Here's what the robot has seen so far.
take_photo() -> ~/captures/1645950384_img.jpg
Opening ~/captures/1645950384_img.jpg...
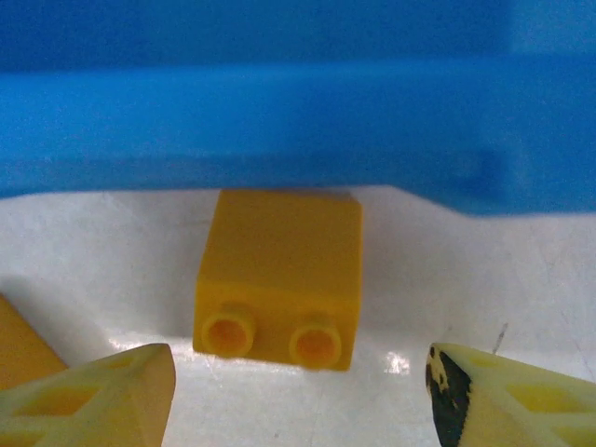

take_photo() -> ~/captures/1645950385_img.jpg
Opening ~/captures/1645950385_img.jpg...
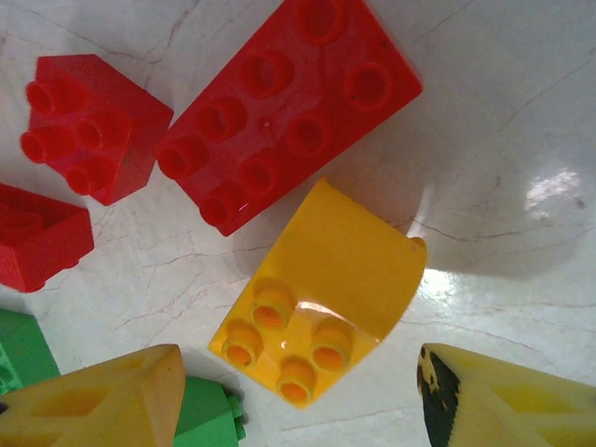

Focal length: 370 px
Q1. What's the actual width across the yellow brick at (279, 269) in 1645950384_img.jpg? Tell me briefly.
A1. Best guess: 3.2 cm.

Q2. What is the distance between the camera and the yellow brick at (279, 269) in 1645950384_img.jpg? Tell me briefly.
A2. Approximately 7.3 cm.

